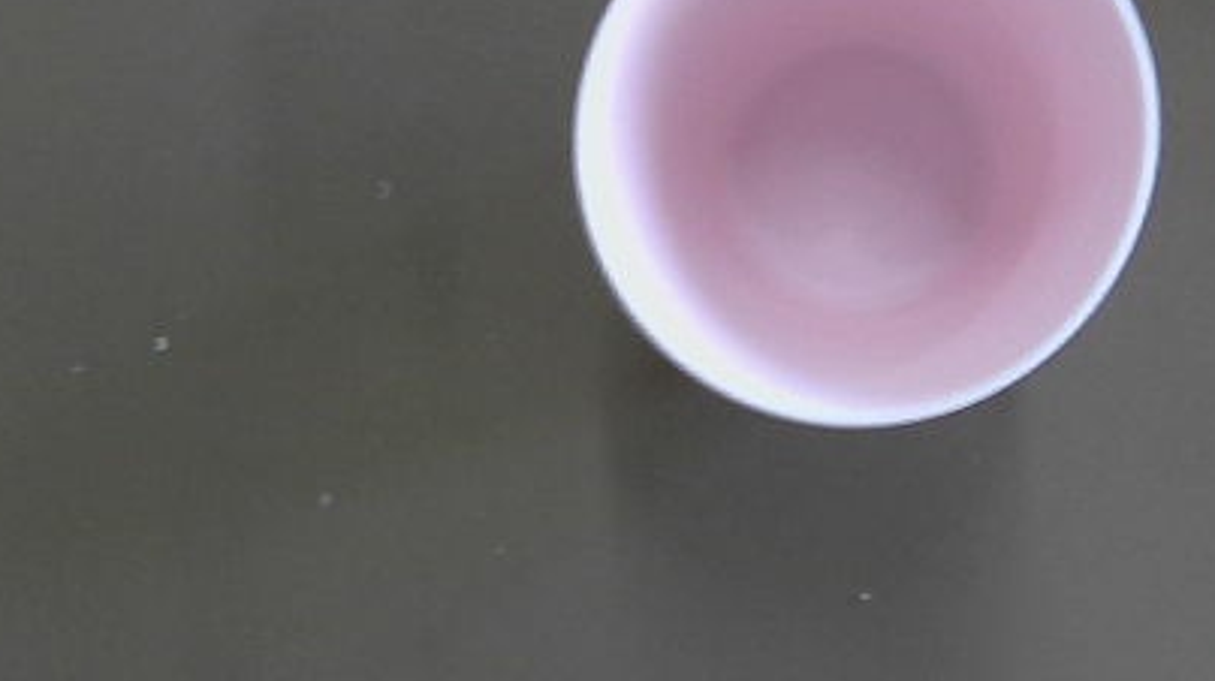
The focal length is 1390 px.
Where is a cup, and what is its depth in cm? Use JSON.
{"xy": [869, 131], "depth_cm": 26.5}
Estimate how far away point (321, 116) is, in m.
0.28
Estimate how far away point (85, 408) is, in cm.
28.3
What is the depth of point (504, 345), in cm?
27.3
